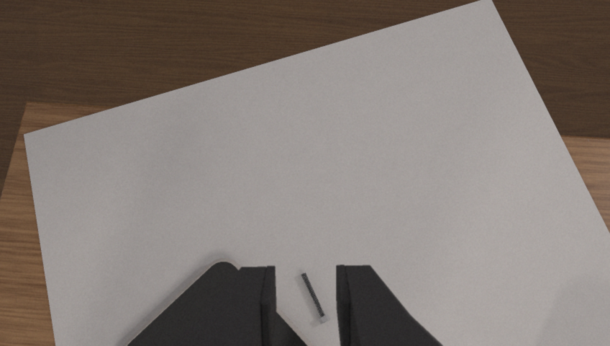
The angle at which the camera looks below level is 72°.
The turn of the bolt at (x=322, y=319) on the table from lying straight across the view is 65°.
